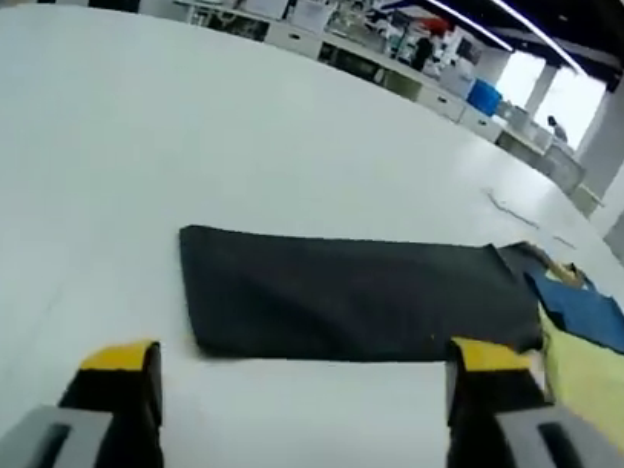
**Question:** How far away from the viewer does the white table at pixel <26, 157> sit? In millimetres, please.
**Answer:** 179 millimetres

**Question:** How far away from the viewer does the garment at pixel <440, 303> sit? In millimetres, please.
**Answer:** 234 millimetres

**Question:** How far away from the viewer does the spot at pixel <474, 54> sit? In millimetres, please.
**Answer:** 4352 millimetres

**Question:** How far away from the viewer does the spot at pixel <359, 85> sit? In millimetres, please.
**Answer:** 830 millimetres

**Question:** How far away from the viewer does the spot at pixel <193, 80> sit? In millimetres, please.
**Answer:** 419 millimetres

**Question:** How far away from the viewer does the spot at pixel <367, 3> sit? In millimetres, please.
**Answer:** 5200 millimetres

